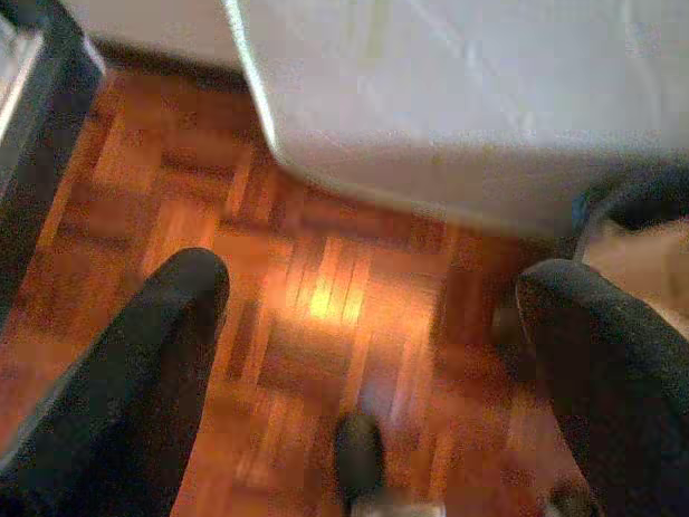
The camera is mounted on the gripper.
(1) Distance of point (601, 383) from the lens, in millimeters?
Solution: Point (601, 383) sits about 73 millimeters away.
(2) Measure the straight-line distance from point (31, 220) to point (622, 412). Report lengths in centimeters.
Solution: Best guess: 82.4 centimeters.
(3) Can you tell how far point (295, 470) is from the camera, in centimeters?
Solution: That's 64.6 centimeters.
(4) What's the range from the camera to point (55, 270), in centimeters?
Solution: 70.3 centimeters.
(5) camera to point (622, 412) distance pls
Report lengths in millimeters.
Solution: It's 68 millimeters away.
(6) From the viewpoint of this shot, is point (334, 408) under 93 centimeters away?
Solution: yes
